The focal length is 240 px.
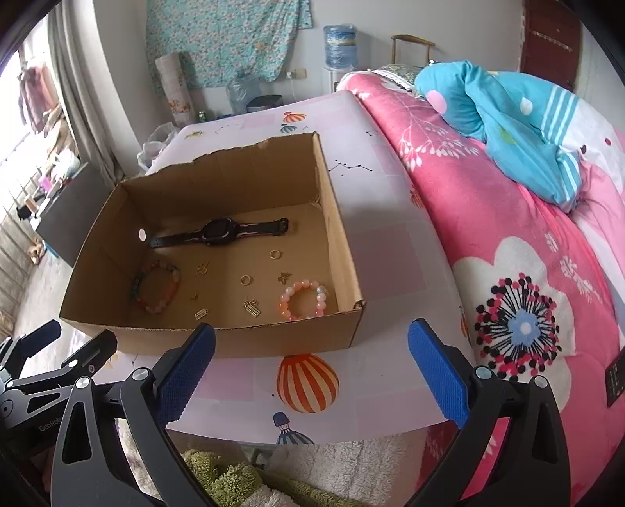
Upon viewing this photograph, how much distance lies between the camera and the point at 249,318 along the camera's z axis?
9.74 inches

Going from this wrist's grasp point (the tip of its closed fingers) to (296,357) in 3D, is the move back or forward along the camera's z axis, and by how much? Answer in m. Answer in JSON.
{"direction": "forward", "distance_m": 0.091}

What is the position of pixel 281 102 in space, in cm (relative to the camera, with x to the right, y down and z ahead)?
(-20.3, -110.7, 143.4)

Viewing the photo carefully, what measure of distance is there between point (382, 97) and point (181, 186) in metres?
0.538

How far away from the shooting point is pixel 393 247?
278 mm

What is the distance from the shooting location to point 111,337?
4.46 inches

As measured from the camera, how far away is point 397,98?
0.500 metres

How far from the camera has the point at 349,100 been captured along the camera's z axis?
53.6cm

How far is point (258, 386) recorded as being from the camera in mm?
206

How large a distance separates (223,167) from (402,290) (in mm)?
258

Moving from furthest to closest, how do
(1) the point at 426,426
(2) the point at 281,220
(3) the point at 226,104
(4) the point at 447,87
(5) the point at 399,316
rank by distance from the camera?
(3) the point at 226,104, (4) the point at 447,87, (2) the point at 281,220, (5) the point at 399,316, (1) the point at 426,426

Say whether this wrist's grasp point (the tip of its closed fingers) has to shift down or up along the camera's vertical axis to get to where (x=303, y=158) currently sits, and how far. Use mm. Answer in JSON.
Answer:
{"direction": "up", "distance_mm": 159}

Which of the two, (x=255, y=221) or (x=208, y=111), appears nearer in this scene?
(x=255, y=221)

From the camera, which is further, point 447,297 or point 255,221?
point 255,221

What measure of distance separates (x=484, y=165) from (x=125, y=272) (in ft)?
2.011

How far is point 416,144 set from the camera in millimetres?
380

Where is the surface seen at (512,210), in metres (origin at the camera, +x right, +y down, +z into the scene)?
(0.307, -0.073, 0.262)

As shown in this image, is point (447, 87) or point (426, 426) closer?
point (426, 426)

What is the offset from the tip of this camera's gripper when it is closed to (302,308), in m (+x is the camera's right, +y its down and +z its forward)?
(-0.009, 0.016, 0.120)

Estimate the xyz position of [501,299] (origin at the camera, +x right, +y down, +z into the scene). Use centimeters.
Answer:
(21.4, 4.6, 20.3)

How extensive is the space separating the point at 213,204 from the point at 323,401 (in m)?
0.285

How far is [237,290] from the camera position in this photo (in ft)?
0.877

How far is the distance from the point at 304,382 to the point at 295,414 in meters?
0.034

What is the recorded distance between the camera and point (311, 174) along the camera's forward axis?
0.296m

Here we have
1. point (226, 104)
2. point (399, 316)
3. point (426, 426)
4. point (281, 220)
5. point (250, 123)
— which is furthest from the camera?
point (226, 104)

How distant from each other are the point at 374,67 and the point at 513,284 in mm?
2081

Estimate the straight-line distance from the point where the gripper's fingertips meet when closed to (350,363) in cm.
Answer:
11.2
